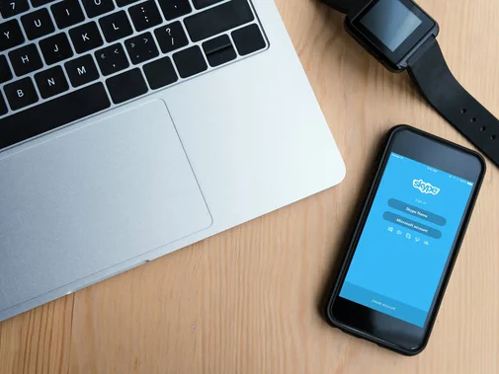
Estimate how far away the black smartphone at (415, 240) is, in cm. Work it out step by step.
Edges: (441, 138), (366, 340)
True span across the line of sight ≈ 19.4 cm
Apparent span = sqrt((441 - 366)^2 + (340 - 138)^2) = 215 px
Focal length ≈ 550 px
Distance = focal length * true span / apparent span = 550 * 19.4 / 215 = 49.6 cm
